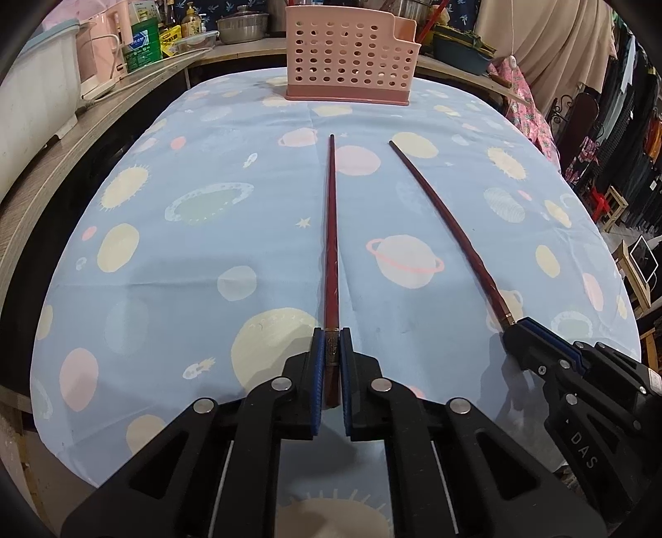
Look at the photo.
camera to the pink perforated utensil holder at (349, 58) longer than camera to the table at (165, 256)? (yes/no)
yes

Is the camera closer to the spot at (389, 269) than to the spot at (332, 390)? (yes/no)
no

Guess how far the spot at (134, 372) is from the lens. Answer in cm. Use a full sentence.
The spot at (134, 372) sits 10.6cm from the camera.

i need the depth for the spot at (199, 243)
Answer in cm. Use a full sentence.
The camera is separated from the spot at (199, 243) by 15.7cm.

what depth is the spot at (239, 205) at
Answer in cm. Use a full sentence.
In camera coordinates, the spot at (239, 205) has a depth of 17.7cm.

